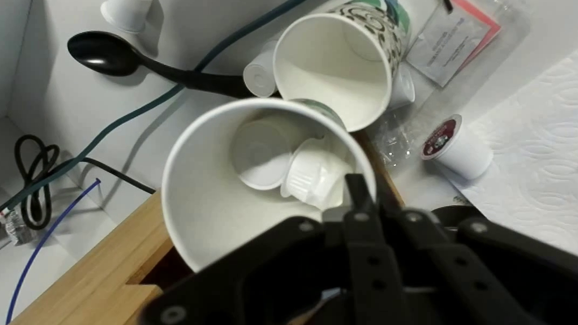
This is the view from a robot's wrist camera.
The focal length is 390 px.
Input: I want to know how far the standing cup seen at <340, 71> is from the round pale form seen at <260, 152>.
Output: around 0.108 meters
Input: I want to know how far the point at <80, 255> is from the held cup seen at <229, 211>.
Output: around 0.736 meters
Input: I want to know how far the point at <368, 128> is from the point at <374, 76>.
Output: around 0.134 meters
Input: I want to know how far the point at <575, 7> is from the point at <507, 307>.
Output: around 0.289 meters
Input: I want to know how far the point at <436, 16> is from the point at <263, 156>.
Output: around 0.200 meters
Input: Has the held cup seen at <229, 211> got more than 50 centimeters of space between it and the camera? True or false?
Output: false
